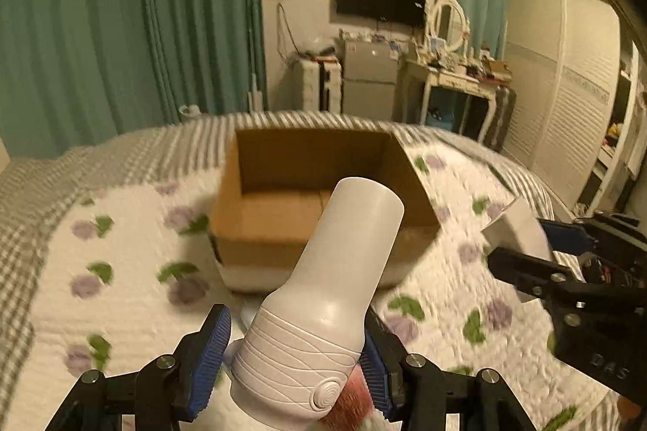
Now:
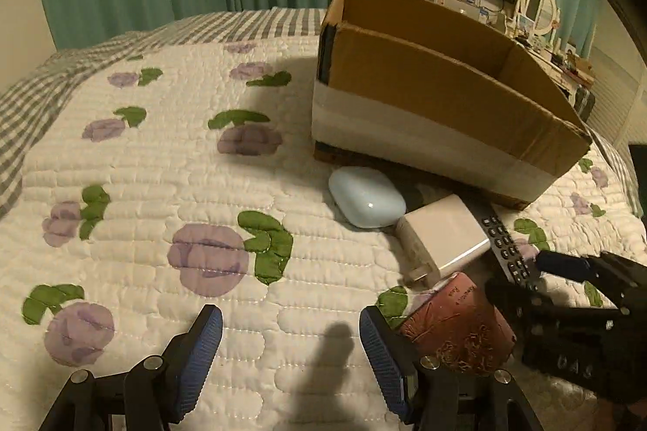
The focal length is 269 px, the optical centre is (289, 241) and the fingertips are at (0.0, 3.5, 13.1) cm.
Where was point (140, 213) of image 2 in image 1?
[132, 354]
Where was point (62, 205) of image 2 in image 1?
[73, 348]
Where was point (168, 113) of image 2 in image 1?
[127, 267]
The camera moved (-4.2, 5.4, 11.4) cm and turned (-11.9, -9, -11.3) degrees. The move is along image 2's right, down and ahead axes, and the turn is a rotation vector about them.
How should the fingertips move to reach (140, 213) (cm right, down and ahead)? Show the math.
Match in image 1: (132, 354)
Lens distortion: too large to triangulate
Depth ≈ 15.7 cm
Right of the camera ≈ -9.8 cm
Down from the camera ≈ -1.9 cm
Offset = (right, down, depth) - fingertips = (-9.8, -1.9, 15.7) - (0.0, 3.5, 13.1) = (-9.8, -5.4, 2.6) cm
Is that point where the fingertips would close? no
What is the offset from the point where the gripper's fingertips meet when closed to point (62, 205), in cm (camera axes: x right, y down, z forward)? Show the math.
Match in image 1: (73, 348)
Lens distortion: too large to triangulate
Depth ≈ 15.5 cm
Right of the camera ≈ -18.0 cm
Down from the camera ≈ -2.9 cm
Offset = (right, down, depth) - fingertips = (-18.0, -2.9, 15.5) - (0.0, 3.5, 13.1) = (-18.0, -6.4, 2.4) cm
Is that point where the fingertips would close? no
